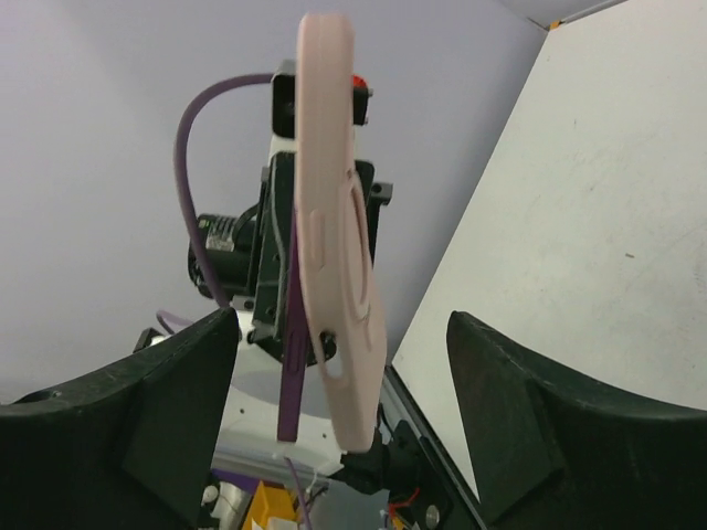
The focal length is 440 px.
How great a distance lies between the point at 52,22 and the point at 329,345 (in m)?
0.790

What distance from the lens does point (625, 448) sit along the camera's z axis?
0.055 metres

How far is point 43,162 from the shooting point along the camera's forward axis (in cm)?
69.9

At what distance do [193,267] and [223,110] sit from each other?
499 millimetres

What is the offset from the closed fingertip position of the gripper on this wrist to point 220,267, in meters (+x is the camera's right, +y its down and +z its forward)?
(-0.093, -0.016, 0.169)

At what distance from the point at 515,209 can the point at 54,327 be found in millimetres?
821

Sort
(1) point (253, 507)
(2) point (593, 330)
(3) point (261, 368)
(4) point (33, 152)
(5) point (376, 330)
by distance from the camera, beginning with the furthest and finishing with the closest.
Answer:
(1) point (253, 507) > (4) point (33, 152) > (2) point (593, 330) > (3) point (261, 368) > (5) point (376, 330)

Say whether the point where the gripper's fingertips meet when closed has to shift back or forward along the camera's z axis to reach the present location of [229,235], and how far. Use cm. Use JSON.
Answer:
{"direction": "forward", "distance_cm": 17.3}

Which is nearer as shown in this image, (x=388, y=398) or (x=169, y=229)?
(x=169, y=229)

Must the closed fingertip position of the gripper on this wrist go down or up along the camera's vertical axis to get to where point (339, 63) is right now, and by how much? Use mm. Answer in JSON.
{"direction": "up", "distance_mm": 68}

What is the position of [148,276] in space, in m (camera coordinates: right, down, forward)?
(-0.367, 0.024, 0.783)

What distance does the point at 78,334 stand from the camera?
78.1 cm

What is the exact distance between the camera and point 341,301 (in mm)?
129

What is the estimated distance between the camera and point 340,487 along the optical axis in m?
0.901

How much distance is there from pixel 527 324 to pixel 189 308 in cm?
58.4

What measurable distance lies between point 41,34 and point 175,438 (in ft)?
2.651

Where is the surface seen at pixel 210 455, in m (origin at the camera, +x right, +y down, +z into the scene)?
(-0.039, 0.053, 0.120)

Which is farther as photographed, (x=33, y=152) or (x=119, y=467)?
(x=33, y=152)

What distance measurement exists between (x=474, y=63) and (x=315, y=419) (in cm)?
70.2

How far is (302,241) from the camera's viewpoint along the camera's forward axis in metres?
0.123

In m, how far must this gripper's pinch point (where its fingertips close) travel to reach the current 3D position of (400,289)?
0.770

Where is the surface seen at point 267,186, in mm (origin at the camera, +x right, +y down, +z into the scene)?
(-49, -45, 255)

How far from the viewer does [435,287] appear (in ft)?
2.782

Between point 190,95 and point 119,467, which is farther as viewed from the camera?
point 190,95

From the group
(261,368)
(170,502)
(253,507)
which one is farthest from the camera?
(253,507)

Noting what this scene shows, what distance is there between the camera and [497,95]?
85.4 cm

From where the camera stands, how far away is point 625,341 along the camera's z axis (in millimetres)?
438
